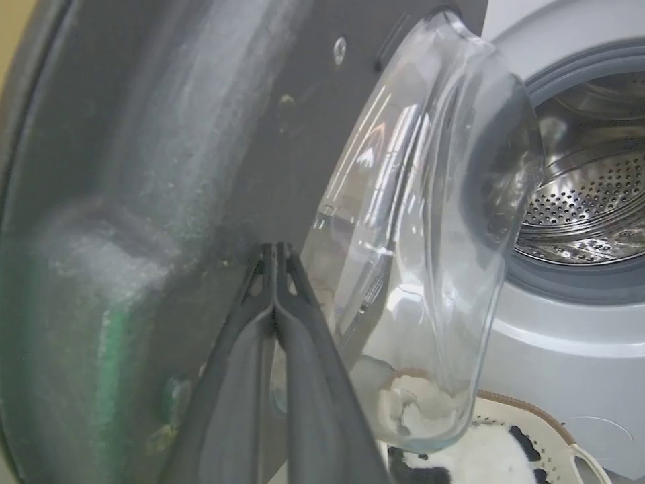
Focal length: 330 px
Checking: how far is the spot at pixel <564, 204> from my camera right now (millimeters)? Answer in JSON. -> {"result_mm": 774}
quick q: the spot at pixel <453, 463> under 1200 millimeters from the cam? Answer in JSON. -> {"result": true}
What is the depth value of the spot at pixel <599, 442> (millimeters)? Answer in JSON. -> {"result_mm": 587}
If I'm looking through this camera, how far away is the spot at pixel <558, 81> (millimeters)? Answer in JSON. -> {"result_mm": 392}
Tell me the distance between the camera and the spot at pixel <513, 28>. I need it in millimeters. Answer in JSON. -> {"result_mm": 375}
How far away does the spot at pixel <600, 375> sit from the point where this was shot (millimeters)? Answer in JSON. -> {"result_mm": 527}
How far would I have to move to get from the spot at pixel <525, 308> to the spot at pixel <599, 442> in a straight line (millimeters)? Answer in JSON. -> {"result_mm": 289}
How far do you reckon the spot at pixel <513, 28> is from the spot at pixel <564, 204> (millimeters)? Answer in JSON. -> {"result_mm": 534}
